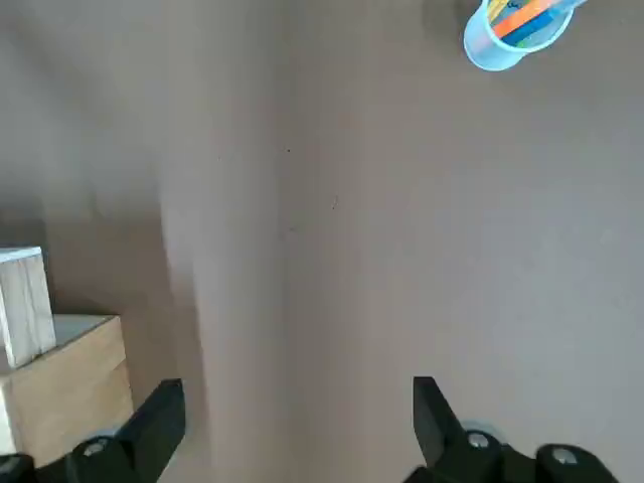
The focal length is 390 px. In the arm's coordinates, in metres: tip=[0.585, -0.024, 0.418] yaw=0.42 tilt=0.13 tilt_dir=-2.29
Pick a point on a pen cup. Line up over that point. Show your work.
Pen cup: at (488, 52)
Spot straight below the gripper: (352, 232)
Gap right in the picture ≈ 0.159 m
Gap up in the picture ≈ 0.220 m
Picture right, in the arm's axes = (cos(yaw), sin(yaw)) = (cos(0.42), sin(0.42)) = (0.913, 0.408)
Picture up, in the arm's axes = (-sin(yaw), cos(yaw)) = (-0.408, 0.913)
Move = gap right · picture right + gap up · picture up = 0.159 · (0.913, 0.408) + 0.220 · (-0.408, 0.913) = (0.055, 0.266) m
Goal = tip + move = (0.585, -0.024) + (0.055, 0.266) = (0.640, 0.242) m
Distance to move = √(0.055² + 0.266²) = 0.272 m
Lined up before moving (within 0.02 m)? 0.272 ≥ 0.02, so no
